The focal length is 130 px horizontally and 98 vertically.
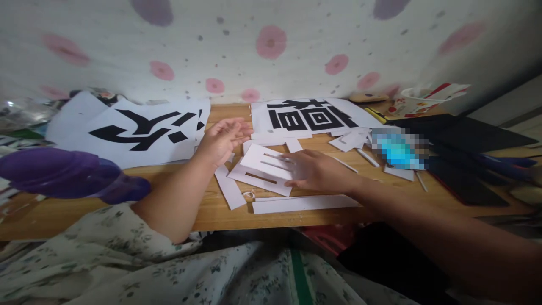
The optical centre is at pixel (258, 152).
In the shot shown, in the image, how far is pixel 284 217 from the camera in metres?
0.242

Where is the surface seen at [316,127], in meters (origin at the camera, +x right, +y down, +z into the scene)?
(0.188, -0.109, 0.436)

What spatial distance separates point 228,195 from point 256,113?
0.396 meters

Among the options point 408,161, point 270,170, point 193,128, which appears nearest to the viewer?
point 270,170

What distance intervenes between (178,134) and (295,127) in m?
0.375

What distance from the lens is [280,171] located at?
250mm

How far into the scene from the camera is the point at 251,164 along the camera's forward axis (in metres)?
0.247

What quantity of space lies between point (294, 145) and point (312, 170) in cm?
16.3

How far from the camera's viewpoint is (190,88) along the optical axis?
0.507 metres

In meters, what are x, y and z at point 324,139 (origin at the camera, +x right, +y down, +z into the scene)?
(0.195, -0.054, 0.398)

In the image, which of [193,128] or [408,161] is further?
[193,128]

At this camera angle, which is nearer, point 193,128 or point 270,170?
point 270,170

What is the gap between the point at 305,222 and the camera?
9.38 inches

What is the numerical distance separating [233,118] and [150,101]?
51.5 centimetres

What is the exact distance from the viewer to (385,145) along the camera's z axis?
1.191ft

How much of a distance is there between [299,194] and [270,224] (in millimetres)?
91

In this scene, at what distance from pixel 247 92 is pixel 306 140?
0.363 m

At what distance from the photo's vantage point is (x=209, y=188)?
29.2 cm

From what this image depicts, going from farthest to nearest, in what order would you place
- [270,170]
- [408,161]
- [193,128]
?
[193,128], [408,161], [270,170]

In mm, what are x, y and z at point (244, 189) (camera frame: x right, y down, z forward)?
(-30, 103, 282)

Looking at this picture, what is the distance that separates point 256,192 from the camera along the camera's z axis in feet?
0.915

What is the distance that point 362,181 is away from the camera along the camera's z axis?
0.662ft
